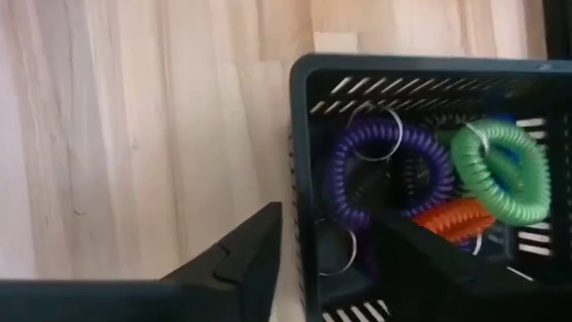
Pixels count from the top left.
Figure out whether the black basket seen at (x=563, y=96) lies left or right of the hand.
right

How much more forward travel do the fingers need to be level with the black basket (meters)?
approximately 0.060 m

